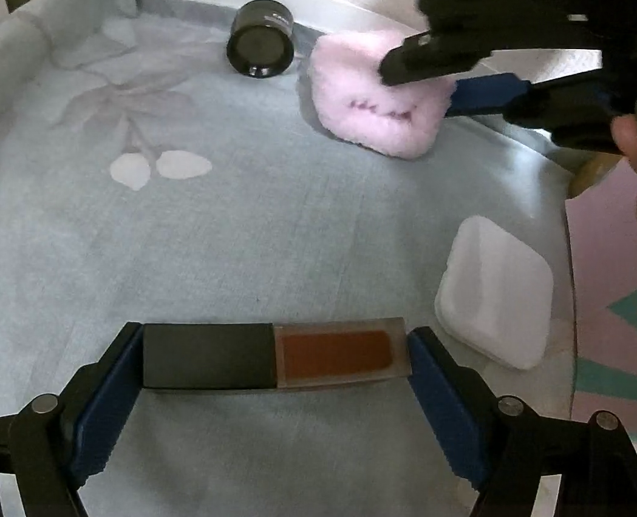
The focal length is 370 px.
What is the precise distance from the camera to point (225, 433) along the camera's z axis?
0.385 ft

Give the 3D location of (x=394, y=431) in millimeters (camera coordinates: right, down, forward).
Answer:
(31, 67, 132)

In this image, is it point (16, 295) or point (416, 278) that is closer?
point (16, 295)

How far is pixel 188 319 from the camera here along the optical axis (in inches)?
5.20

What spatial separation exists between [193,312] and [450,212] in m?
0.140

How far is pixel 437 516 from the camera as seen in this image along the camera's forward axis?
0.391 ft

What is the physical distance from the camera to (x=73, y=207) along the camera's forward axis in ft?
0.458

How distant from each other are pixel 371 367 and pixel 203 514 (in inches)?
3.03

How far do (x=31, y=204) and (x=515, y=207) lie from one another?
0.881 ft

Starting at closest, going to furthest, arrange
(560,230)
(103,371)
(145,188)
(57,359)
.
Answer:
1. (103,371)
2. (57,359)
3. (145,188)
4. (560,230)

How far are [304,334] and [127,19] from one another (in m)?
0.267

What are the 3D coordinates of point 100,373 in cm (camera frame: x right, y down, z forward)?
(-5.3, 2.9, 7.8)

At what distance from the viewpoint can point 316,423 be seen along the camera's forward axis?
0.127 metres

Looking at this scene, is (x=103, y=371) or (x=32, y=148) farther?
(x=32, y=148)

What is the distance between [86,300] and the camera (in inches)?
4.86

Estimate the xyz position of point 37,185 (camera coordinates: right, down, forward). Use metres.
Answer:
(-0.133, -0.035, 0.139)

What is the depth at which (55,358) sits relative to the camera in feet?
0.359

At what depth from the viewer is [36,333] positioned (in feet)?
0.364

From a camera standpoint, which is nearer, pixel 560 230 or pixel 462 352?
pixel 462 352

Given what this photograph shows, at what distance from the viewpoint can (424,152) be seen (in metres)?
0.193

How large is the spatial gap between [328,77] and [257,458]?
17.2cm

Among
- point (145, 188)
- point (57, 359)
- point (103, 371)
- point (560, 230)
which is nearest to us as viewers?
point (103, 371)

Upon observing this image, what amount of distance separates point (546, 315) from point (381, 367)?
123 millimetres
